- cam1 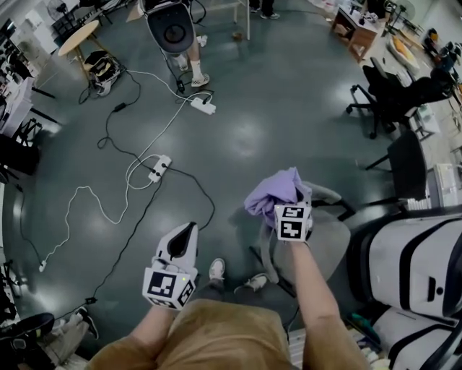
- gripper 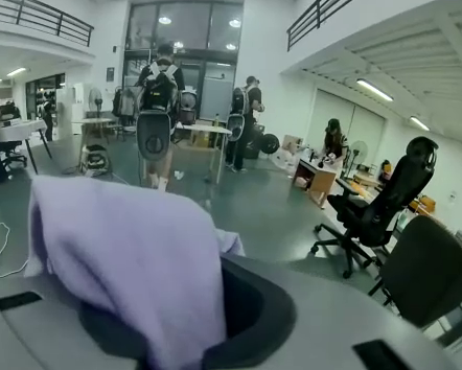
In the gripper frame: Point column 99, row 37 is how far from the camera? Depth: 8.8 feet.
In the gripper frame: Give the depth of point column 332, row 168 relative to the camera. 8.4 feet, roughly.
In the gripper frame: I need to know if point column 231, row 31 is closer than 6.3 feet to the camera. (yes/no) No.
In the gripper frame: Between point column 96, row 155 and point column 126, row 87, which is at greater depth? Point column 126, row 87, I'd say.
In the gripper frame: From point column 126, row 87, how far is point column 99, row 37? Roughly 6.9 feet.
